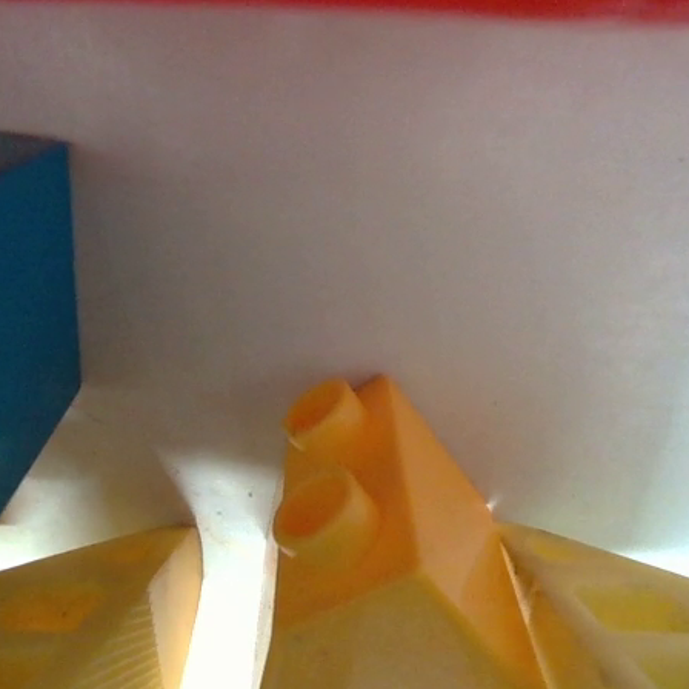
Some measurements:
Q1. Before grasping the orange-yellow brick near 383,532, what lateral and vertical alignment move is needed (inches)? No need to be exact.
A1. Right by 0 inches / up by 1 inch.

